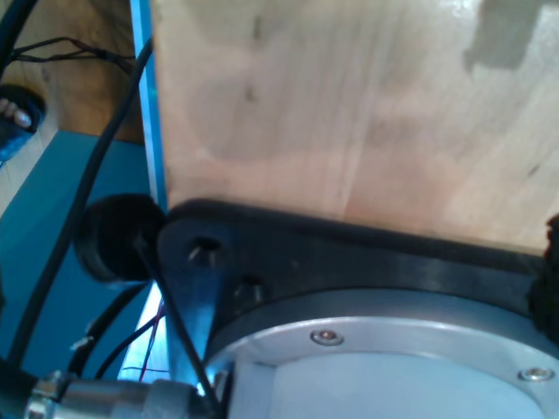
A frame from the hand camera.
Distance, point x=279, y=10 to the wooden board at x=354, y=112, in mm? 25
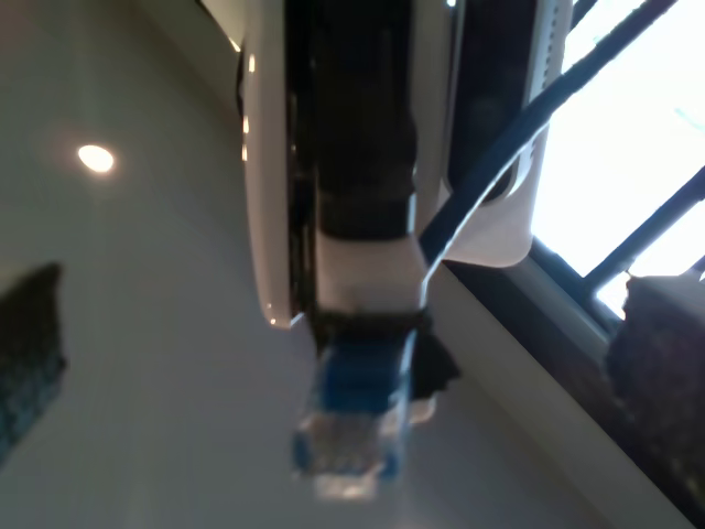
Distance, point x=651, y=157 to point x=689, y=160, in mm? 126
